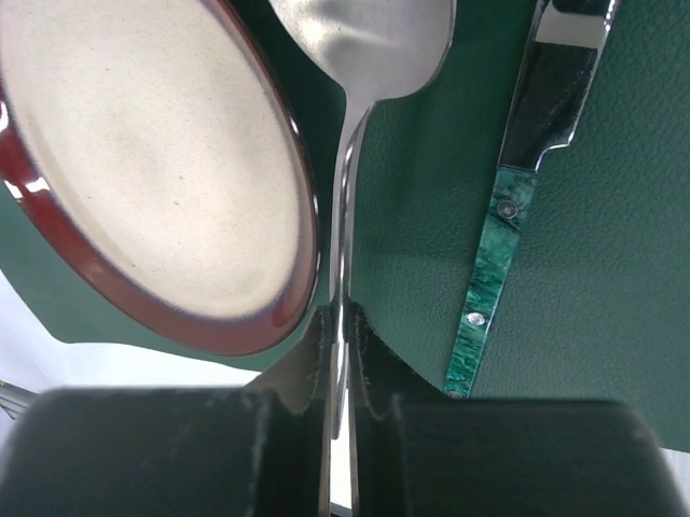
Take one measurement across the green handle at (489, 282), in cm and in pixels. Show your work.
Real span ≈ 1.1 cm
Edges: (471, 278), (502, 286)
Apparent span = √((502 − 471)² + (286 − 278)²) = 32 px
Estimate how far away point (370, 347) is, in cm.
10.2
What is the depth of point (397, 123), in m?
0.135
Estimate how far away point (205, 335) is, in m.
0.230
